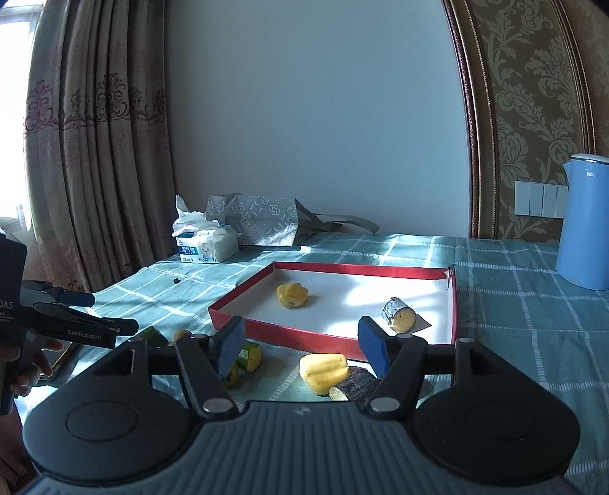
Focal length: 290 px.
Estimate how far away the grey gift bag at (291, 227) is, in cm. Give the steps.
Real size ≈ 11.2 cm
Edges: (290, 246), (294, 198)
Size in the image = √((294 − 290)² + (246 − 198)²) = 48 px
Depth = focal length × real size / size in the image = 290 × 11.2 / 48 = 67.7 cm
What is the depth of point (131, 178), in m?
0.98
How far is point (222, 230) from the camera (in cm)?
65.4
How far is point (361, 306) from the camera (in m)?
0.40
